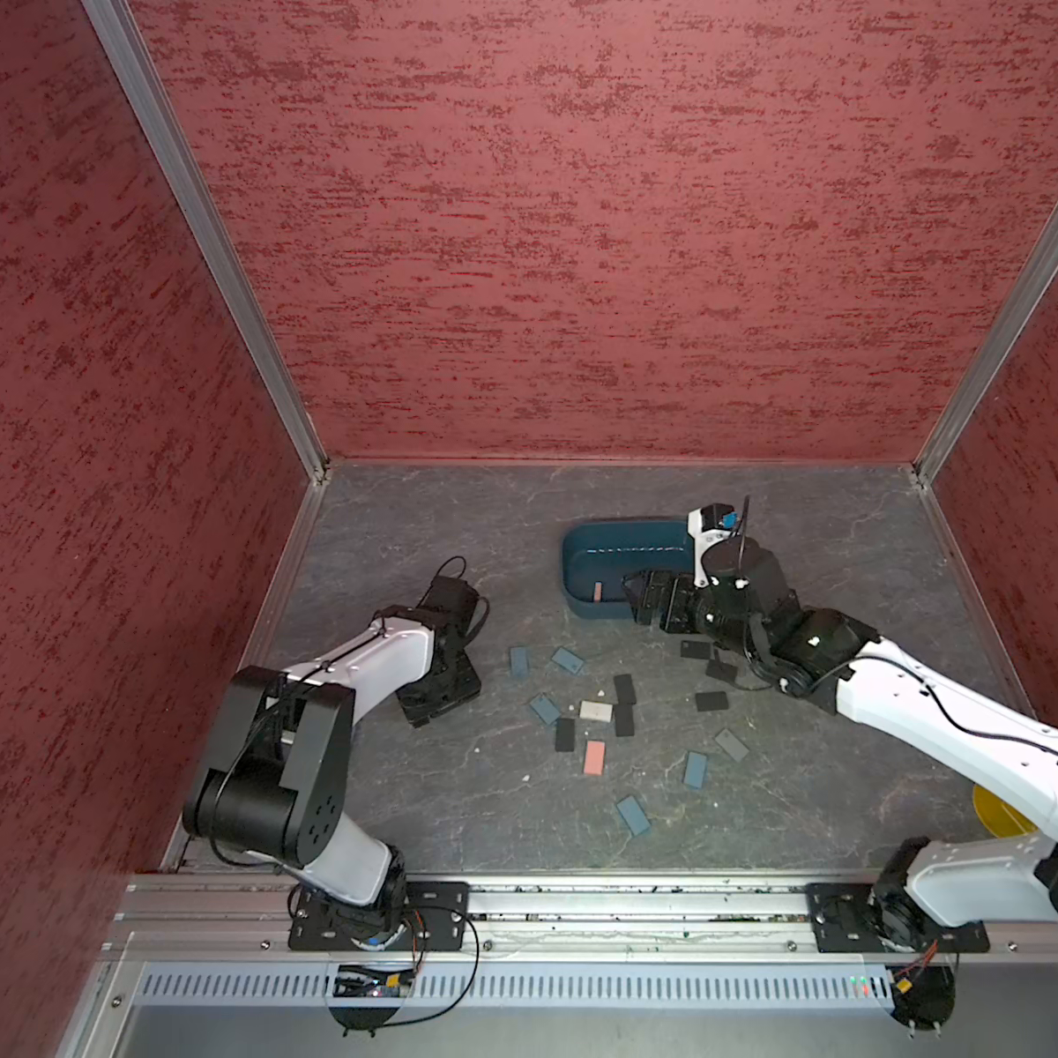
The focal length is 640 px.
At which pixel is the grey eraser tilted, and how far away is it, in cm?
(725, 739), 89.1 cm
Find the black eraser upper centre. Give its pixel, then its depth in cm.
(623, 683), 94.8 cm
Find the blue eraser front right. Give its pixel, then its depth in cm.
(696, 764), 86.6 cm
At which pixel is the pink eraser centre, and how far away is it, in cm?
(595, 750), 88.1 cm
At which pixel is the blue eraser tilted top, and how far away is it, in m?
(566, 659), 0.969 m
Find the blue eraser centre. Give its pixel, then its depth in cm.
(545, 710), 91.7 cm
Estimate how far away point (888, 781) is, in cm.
86.2
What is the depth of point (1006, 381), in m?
1.042
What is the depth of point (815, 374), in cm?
110.4
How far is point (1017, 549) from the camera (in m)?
1.014
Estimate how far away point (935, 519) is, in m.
1.217
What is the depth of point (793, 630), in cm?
60.5
